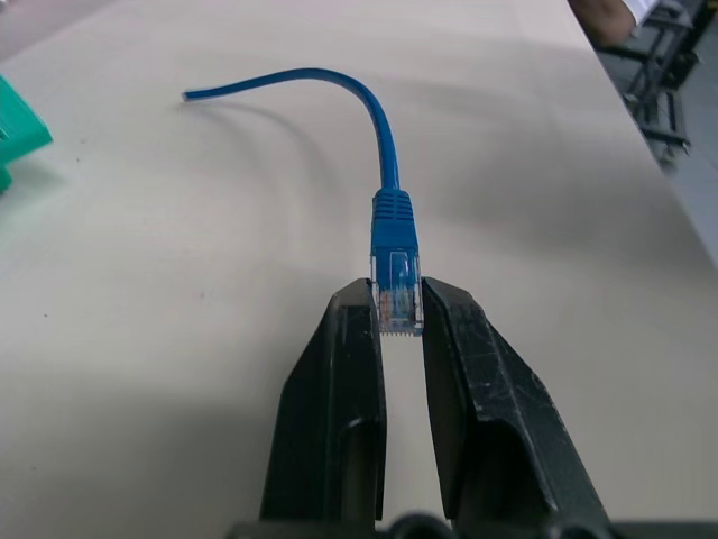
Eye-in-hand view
How far away does the plug sit from the point where this was shot?
roughly 97 millimeters
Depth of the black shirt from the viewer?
This image doesn't seem to have a black shirt in it.
